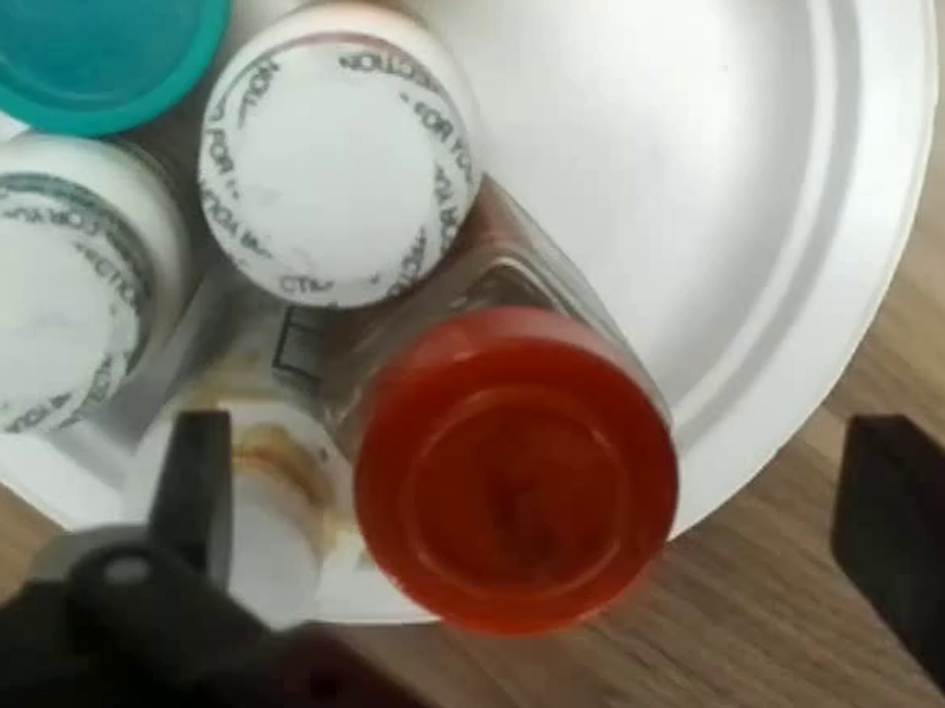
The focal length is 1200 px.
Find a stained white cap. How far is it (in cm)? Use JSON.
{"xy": [343, 167], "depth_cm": 17.0}
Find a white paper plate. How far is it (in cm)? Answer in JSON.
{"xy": [683, 23], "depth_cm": 24.1}
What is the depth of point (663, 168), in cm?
25.0
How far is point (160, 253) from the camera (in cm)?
19.3
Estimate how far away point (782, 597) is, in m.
0.281
